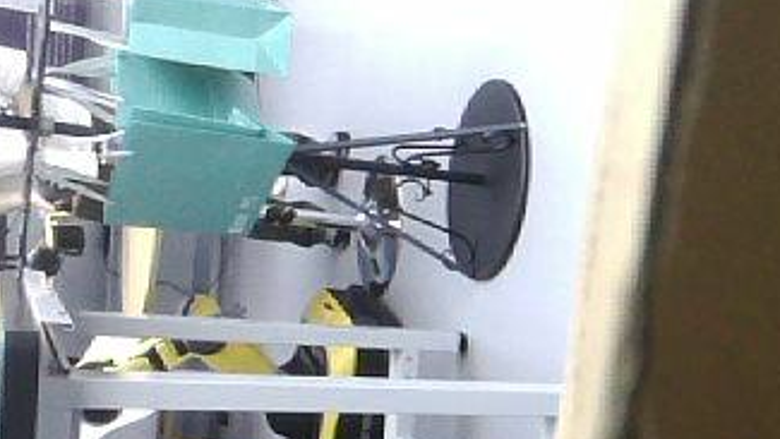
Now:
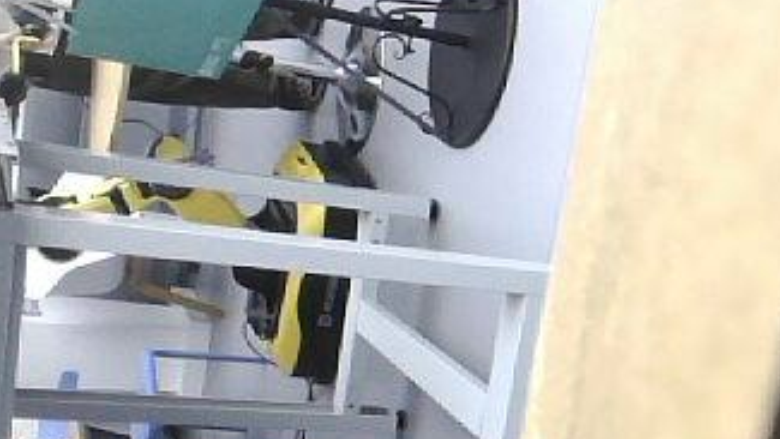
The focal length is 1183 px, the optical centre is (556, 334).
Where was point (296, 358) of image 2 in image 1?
out of view
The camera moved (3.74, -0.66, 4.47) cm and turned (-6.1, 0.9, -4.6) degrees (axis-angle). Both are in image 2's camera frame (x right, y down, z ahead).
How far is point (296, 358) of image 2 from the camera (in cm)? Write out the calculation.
In image 1: out of view, so can't triangulate
Depth ≈ 376.1 cm
